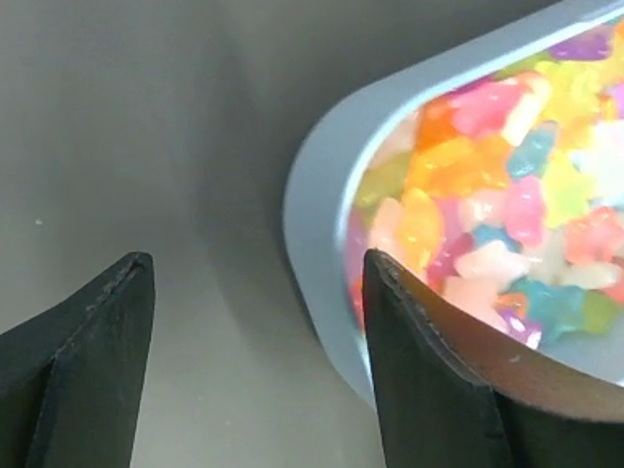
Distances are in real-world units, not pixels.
Pixel x=420, y=194 and pixel x=202, y=0: distance? Round it. 3 in
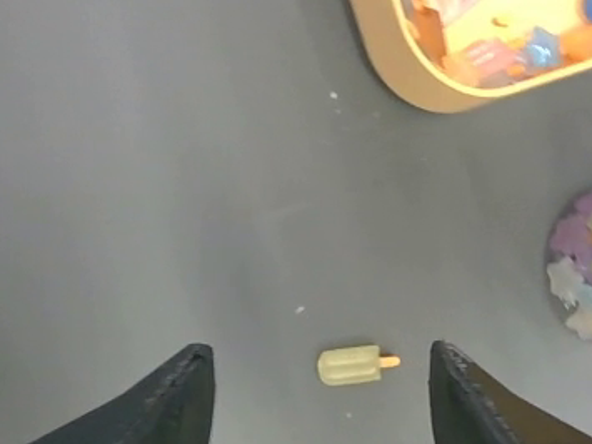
Pixel x=552, y=399 and pixel x=449, y=336: distance? Round it. 3 in
